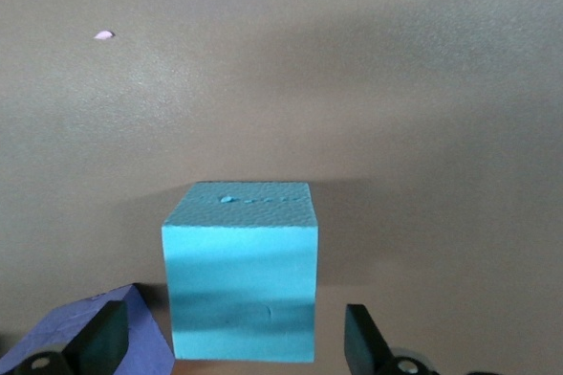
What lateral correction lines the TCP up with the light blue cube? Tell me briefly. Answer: Estimate: 0.3 cm to the right.
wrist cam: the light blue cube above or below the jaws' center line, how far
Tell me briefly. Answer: Around 2.9 cm up, I think.
